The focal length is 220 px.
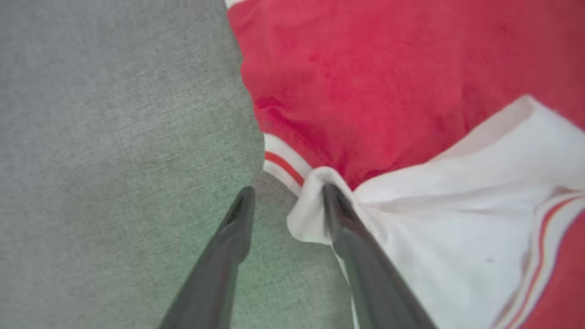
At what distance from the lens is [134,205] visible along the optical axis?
0.410 ft

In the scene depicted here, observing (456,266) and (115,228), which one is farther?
(115,228)

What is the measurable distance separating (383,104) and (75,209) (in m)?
0.18

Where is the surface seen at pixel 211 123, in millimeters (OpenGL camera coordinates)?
(-43, 19, -122)

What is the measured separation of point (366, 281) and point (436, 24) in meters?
0.12

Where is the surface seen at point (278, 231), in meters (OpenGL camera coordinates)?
(-0.007, -0.039, -0.121)

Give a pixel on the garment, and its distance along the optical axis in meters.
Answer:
(365, 82), 0.108 meters

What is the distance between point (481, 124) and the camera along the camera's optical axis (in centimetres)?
10.4

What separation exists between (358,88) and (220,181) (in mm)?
86

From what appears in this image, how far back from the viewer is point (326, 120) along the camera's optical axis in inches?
4.11

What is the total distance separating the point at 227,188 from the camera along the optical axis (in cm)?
12.2

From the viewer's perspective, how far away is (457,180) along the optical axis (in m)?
0.10

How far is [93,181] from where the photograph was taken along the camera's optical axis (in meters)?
0.13

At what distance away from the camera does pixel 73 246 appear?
5.03 inches

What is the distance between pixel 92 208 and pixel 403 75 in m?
0.19

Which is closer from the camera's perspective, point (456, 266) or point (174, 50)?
point (456, 266)

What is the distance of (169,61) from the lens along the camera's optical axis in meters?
0.12
